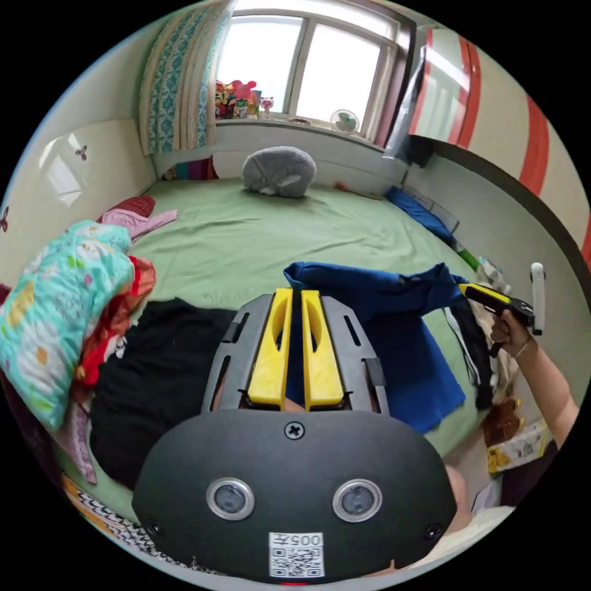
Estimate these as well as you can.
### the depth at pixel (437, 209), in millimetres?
1234 millimetres.

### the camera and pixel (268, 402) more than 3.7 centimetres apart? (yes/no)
Yes.

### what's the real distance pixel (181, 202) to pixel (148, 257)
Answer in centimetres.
55.9 centimetres.

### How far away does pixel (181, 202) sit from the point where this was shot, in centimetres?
83.2 centimetres.

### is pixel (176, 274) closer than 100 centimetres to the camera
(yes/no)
Yes.

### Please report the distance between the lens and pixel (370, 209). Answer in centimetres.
118.4 centimetres.

